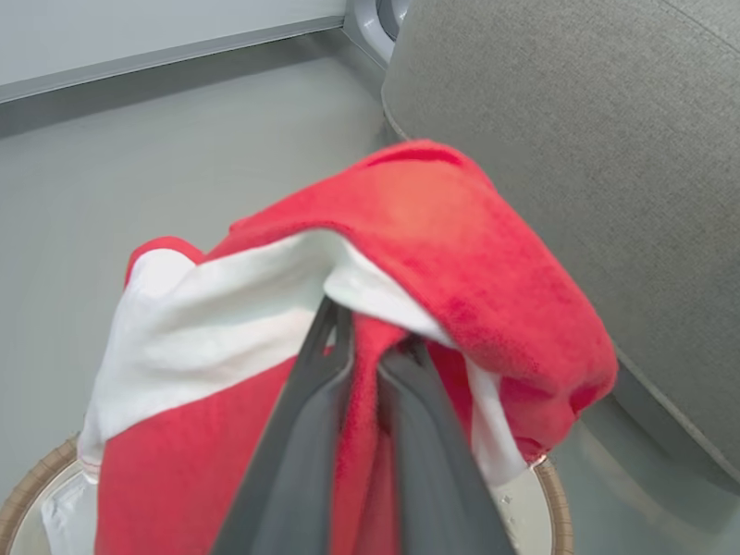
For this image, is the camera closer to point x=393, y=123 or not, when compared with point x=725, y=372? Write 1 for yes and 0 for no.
0
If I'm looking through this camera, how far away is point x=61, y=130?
523 millimeters
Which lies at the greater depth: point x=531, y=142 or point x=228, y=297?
point x=531, y=142
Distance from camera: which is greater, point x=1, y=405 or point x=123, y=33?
point x=123, y=33
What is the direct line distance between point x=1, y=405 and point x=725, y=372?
568 millimeters
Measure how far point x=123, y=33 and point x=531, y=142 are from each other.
449 millimeters
